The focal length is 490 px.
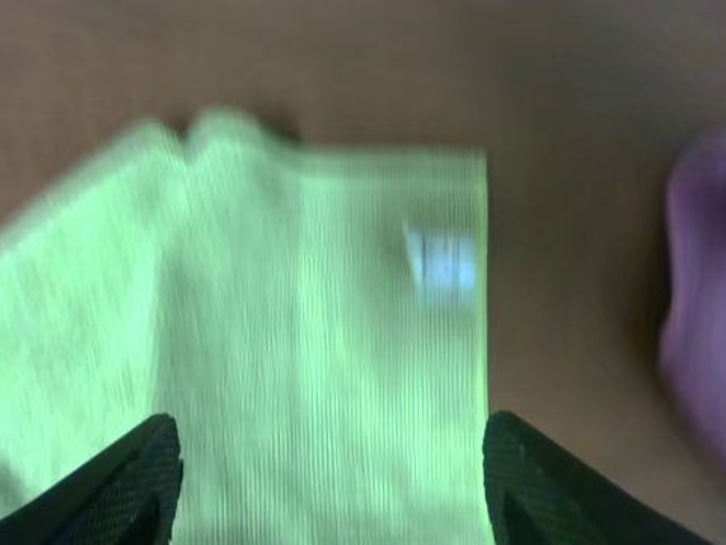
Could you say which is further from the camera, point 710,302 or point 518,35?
point 518,35

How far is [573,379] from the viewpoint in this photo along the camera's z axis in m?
0.219

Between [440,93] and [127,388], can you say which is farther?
[440,93]

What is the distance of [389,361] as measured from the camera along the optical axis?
20.8cm

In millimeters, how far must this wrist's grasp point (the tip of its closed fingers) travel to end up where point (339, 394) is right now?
108

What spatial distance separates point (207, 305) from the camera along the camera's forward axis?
20.0cm

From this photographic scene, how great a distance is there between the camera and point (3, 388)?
0.616ft

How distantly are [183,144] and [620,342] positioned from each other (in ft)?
0.692

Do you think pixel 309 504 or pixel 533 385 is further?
pixel 533 385

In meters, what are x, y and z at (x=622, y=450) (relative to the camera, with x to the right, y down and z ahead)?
(0.110, 0.076, 0.217)

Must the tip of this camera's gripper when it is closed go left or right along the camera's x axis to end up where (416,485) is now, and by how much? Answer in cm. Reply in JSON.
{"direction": "right", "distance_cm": 2.9}

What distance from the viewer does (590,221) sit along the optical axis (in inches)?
9.04

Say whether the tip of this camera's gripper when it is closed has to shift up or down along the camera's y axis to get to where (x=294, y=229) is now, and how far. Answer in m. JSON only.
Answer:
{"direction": "up", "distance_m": 0.053}

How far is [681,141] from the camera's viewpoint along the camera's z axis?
0.241 meters

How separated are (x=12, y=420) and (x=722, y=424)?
0.291 m

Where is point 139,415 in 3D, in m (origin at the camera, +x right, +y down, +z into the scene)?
(-0.091, 0.058, 0.193)

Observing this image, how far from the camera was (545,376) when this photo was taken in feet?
0.713

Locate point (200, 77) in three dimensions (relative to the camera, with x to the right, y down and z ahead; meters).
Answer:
(-0.073, -0.088, 0.215)

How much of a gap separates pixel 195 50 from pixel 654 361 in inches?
9.72

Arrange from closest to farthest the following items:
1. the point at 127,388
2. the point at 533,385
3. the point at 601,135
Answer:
the point at 127,388, the point at 533,385, the point at 601,135

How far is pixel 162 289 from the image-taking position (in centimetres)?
19.9

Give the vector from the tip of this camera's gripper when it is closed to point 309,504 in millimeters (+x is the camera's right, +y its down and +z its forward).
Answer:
(-14, 59, 101)

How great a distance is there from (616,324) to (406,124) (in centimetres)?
12.9

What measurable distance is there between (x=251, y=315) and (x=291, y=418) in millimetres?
45

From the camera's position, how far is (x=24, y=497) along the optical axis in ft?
0.604

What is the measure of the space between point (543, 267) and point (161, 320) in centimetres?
16.7

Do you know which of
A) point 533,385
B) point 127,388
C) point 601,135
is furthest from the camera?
point 601,135
